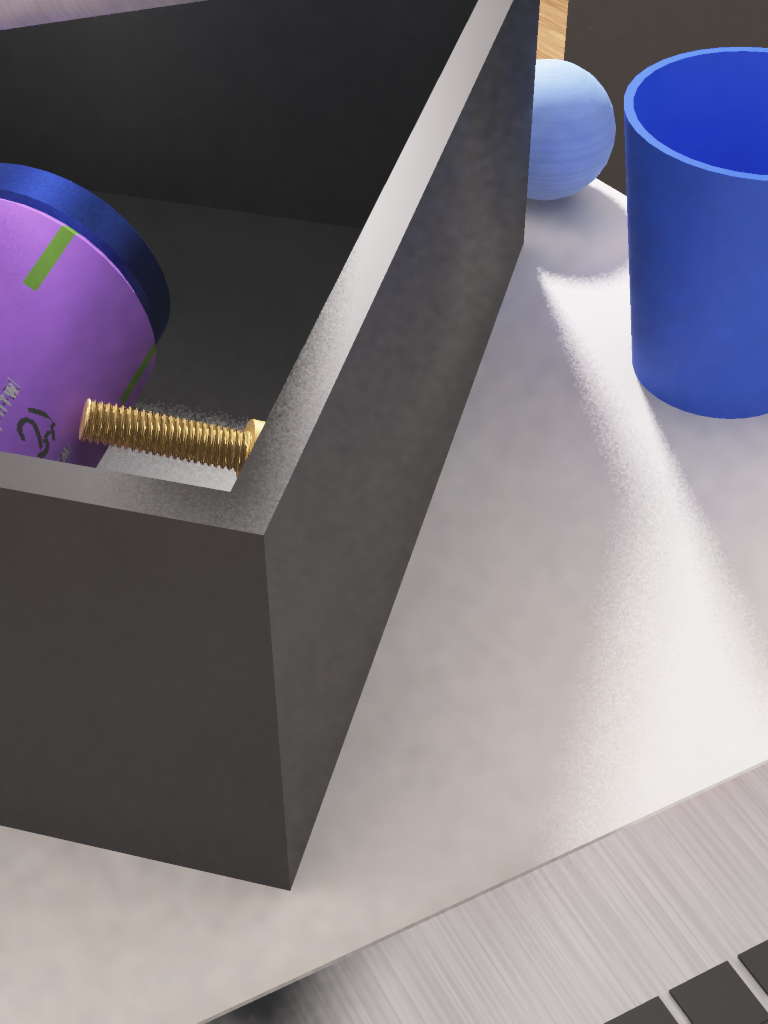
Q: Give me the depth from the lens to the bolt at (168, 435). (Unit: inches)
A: 16.5in.
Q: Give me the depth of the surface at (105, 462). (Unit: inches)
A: 19.6in.
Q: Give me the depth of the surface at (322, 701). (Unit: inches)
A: 15.1in.
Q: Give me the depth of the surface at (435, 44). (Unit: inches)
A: 21.3in.
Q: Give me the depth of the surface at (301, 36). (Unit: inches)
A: 21.8in.
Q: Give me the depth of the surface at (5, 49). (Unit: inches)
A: 23.2in.
